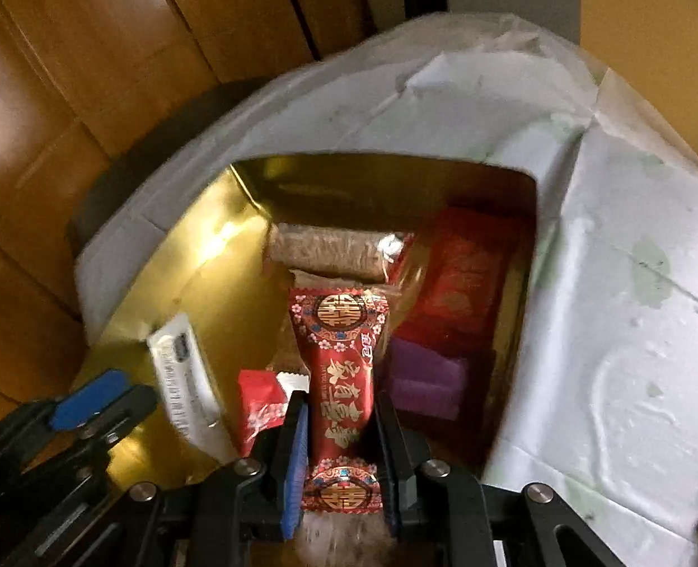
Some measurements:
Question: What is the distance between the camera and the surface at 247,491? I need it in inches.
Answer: Somewhere near 2.6 in.

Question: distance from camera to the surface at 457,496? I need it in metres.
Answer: Close to 0.065 m.

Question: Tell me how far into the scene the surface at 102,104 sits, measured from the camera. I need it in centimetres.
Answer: About 62.3 cm from the camera.

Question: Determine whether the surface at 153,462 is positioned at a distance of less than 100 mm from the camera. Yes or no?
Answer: no

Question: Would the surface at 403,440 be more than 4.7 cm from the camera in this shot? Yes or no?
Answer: yes

